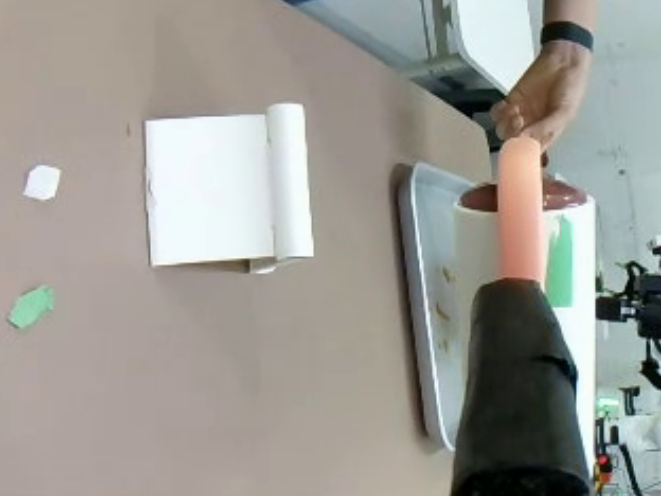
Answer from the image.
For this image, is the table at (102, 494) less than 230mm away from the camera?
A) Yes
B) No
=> B)
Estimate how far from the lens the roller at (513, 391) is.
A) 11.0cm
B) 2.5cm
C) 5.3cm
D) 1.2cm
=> A)
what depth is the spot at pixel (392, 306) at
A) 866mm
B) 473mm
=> A)
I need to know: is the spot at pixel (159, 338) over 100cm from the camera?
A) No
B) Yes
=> A)
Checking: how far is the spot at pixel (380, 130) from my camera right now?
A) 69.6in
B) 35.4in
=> B)
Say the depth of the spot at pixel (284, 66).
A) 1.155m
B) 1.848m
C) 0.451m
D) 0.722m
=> D)
